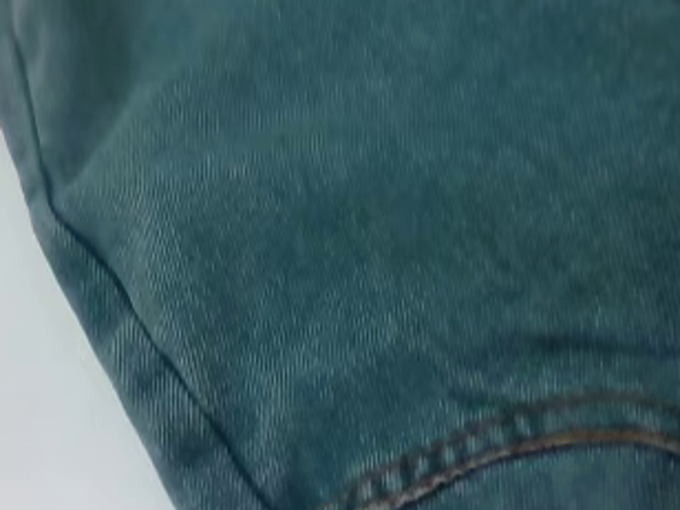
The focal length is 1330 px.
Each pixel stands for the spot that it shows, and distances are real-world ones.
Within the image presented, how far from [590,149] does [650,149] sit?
0.039ft

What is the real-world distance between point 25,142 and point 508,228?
0.447 feet

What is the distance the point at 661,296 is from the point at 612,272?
0.010 metres

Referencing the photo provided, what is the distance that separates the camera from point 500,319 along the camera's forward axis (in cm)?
25.7

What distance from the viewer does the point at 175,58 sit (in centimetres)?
31.5

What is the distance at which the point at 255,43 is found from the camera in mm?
305

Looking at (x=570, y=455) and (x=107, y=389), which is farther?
(x=107, y=389)

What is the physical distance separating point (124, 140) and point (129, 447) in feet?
0.232

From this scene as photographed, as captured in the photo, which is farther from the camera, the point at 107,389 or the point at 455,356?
the point at 107,389

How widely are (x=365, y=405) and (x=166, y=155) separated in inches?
3.13

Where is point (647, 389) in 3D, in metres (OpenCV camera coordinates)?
(0.056, 0.024, 0.242)

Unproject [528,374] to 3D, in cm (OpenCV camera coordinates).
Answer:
(3.6, 2.3, 25.3)

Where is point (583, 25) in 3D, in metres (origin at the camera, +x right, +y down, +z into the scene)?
(0.049, -0.046, 0.267)

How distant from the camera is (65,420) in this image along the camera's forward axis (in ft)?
1.018

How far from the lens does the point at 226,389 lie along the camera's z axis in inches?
11.07

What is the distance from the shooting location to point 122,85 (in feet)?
1.054

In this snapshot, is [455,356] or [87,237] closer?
[455,356]

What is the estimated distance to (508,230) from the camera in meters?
0.261

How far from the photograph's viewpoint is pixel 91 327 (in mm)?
306

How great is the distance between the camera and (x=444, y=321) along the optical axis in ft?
0.857

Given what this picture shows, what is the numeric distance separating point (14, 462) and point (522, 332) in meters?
0.128
